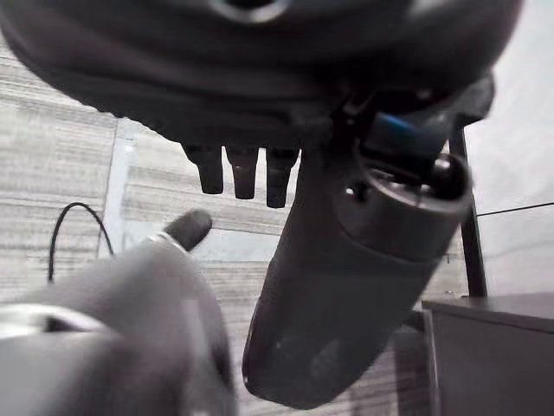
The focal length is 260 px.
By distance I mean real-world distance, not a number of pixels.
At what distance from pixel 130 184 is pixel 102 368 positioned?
0.570m

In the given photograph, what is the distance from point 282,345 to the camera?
0.090 metres

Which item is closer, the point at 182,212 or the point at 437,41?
the point at 437,41

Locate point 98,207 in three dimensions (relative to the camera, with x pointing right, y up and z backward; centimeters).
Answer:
(-36.8, 1.8, -53.4)

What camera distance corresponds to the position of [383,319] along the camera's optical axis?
2.97 inches

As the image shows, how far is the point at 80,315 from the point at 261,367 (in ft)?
0.217

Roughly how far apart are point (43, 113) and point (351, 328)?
71.5cm

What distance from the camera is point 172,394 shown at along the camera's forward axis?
89mm

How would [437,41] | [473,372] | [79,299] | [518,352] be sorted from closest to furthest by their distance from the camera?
[437,41] → [79,299] → [518,352] → [473,372]

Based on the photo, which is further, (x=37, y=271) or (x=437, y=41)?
(x=37, y=271)

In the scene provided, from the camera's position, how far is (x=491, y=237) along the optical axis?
2.648 feet

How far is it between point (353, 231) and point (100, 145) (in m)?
0.653

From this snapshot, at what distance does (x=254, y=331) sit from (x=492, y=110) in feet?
3.498

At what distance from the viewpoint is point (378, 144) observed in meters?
0.053

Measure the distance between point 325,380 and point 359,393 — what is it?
0.729 meters

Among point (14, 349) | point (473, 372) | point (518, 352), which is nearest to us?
point (14, 349)

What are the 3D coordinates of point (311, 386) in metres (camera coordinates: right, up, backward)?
(0.013, -0.067, -0.103)

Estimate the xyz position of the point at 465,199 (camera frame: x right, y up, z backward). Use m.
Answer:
(0.039, 0.004, -0.055)

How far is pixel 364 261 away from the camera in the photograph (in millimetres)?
64

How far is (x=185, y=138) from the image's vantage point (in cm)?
7.2

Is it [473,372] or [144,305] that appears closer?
[144,305]

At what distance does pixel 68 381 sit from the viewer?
66 mm

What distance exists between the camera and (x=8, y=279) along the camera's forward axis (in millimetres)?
464
